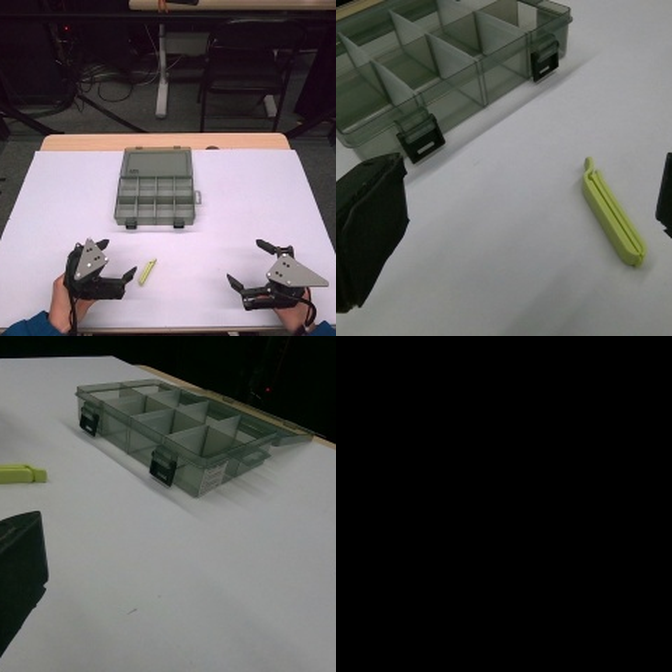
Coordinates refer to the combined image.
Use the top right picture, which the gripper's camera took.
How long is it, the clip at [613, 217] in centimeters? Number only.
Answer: 5.6
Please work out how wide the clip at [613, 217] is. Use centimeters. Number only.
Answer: 1.4
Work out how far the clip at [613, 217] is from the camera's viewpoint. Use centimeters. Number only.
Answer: 15.6
